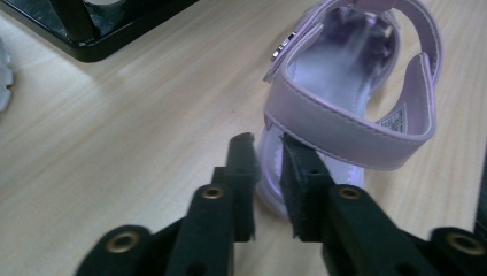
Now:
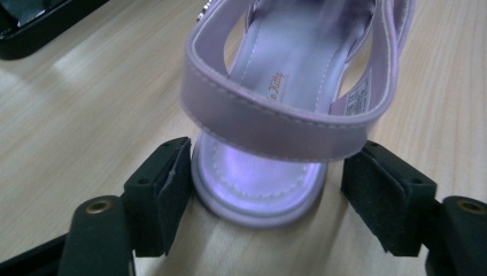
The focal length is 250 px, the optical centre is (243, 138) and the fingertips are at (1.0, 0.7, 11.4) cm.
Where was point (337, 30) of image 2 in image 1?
[359, 67]
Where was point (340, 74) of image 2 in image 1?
[365, 104]
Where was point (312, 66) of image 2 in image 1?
[344, 96]
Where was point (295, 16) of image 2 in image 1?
[324, 54]
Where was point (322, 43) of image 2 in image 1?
[348, 77]
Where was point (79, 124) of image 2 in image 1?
[142, 122]
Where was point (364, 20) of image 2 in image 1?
[380, 60]
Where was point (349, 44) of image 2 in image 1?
[371, 80]
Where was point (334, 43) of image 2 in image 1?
[358, 78]
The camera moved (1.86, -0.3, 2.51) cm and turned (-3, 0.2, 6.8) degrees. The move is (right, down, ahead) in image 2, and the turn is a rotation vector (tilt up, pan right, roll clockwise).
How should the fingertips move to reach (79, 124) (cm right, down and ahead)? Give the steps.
In image 1: (142, 122)
Lens distortion: small
With the camera's turn undone = (142, 122) rotated by (3, -0.2, -6.8) degrees = (139, 121)
Disparity in x = 139 - 79 = 60 px
Pixels from centre = 139 - 243 = -104 px
Depth = (focal length * move right - pixels from centre * move ahead) / disparity = (250 * 1.86 - (-104) * 2.51) / 60 = (465 - (-261.04)) / 60 = 726.04 / 60 = 12.1 cm
Right of the camera = (x - centre x) * depth / focal length = (79 - 243) * 12.1 / 250 = -7.9 cm
Down from the camera = (y - centre y) * depth / focal length = (124 - 138) * 12.1 / 250 = -0.7 cm
From the fingertips = (right, down, depth) - fingertips = (-7.9, -0.7, 12.1) - (1.0, 0.7, 11.4) = (-8.9, -1.4, 0.7) cm
Between the fingers? no
